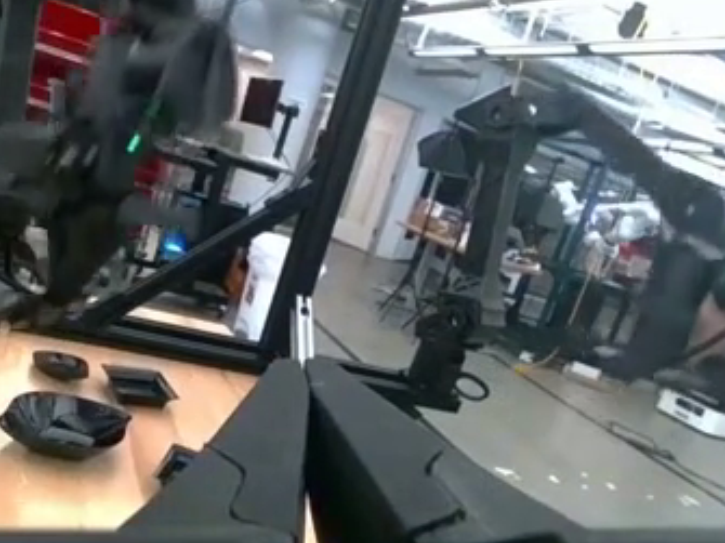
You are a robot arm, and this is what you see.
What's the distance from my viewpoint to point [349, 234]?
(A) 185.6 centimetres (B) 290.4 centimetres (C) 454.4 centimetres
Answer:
C
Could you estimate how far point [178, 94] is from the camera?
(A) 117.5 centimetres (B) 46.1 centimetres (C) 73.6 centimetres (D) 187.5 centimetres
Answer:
B
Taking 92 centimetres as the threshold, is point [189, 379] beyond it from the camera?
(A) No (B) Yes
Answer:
A
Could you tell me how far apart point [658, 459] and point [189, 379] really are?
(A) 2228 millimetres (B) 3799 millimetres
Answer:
B
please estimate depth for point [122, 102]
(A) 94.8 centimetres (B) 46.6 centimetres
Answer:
B
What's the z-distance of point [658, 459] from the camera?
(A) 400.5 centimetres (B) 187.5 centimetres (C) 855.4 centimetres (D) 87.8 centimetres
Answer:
A
